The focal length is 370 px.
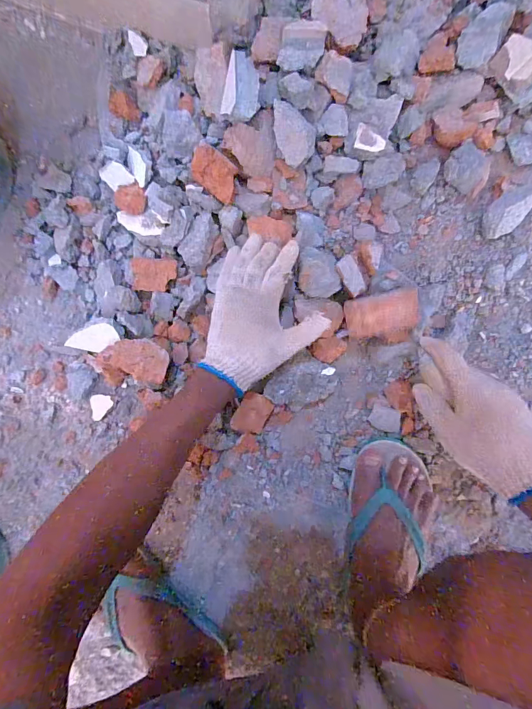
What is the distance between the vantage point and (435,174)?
1.560 feet

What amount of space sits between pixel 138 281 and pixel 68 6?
0.374 m

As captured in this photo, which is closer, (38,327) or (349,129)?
(349,129)

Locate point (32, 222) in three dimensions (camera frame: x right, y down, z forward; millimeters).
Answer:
(-318, -180, 508)

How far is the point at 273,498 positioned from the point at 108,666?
0.349 metres

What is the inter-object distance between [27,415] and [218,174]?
42.4cm

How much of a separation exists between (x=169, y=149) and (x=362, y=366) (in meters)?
0.373

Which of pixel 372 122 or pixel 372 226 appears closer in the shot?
pixel 372 122

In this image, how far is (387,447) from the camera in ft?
1.647

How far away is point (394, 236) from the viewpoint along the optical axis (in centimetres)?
48.9

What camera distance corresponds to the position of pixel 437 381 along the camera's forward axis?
41.8cm

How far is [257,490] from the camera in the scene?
53.8 cm

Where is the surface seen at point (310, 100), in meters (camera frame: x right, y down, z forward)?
(0.052, -0.290, 0.419)

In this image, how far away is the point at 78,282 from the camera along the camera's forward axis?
51.1 cm

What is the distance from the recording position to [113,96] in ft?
1.510

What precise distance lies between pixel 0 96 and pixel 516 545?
36.34 inches

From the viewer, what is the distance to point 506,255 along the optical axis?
497 mm

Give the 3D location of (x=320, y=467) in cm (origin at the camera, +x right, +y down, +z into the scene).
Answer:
(7.7, 15.9, 53.4)

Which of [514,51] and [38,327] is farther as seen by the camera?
[38,327]

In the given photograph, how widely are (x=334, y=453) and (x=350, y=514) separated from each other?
8.6 centimetres

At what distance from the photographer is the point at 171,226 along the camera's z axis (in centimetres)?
45.9
